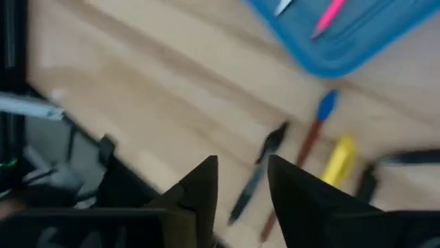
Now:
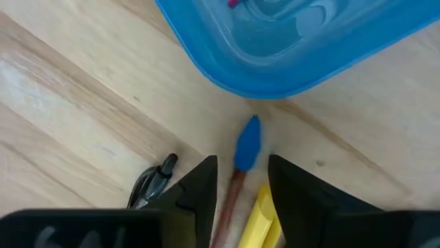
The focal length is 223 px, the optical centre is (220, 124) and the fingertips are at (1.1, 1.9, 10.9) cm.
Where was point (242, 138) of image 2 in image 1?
[321, 103]
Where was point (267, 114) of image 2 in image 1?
[336, 89]
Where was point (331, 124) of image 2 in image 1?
[384, 93]
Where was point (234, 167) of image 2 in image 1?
[316, 120]
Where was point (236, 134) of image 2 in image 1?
[317, 101]
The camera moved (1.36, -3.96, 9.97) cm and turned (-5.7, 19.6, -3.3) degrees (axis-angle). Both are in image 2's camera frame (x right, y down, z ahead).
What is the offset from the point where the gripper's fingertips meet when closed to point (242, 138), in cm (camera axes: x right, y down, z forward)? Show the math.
In image 1: (321, 103)
Lens distortion: small
Without the rotation = (321, 103) rotated by (5.7, -19.6, 3.3) degrees = (241, 86)
Parallax in y = 86 − 138 = -52 px
Pixels from centre = 86 − 124 = -38 px
Depth = (focal length × move down − pixels from centre × move ahead) ÷ parallax = (223 × (-3.96) − (-38) × 9.97) ÷ (-52) = (-883.08 − (-378.86)) ÷ (-52) = -504.22 ÷ (-52) = 9.7 cm
Right of the camera = (x − centre x) × depth ÷ focal length = (242 − 220) × 9.7 ÷ 223 = 1.0 cm
Down from the camera = (y − centre y) × depth ÷ focal length = (138 − 124) × 9.7 ÷ 223 = 0.6 cm
From the fingertips = (right, down, depth) − fingertips = (1.0, 0.6, 9.7) − (1.1, 1.9, 10.9) = (-0.1, -1.3, -1.2) cm
Between the fingers? maybe
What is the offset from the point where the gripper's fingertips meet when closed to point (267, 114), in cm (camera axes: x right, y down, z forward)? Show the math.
In image 1: (336, 89)
Lens distortion: small
Without the rotation = (336, 89) rotated by (5.7, -19.6, 3.3) degrees = (254, 75)
Parallax in y = 75 − 114 = -39 px
Pixels from centre = 75 − 124 = -49 px
Depth = (focal length × move down − pixels from centre × move ahead) ÷ parallax = (223 × (-3.96) − (-49) × 9.97) ÷ (-39) = (-883.08 − (-488.53)) ÷ (-39) = -394.55 ÷ (-39) = 10.1 cm
Right of the camera = (x − centre x) × depth ÷ focal length = (267 − 220) × 10.1 ÷ 223 = 2.1 cm
Down from the camera = (y − centre y) × depth ÷ focal length = (114 − 124) × 10.1 ÷ 223 = -0.5 cm
From the fingertips = (right, down, depth) − fingertips = (2.1, -0.5, 10.1) − (1.1, 1.9, 10.9) = (1.0, -2.4, -0.8) cm
Between the fingers? no
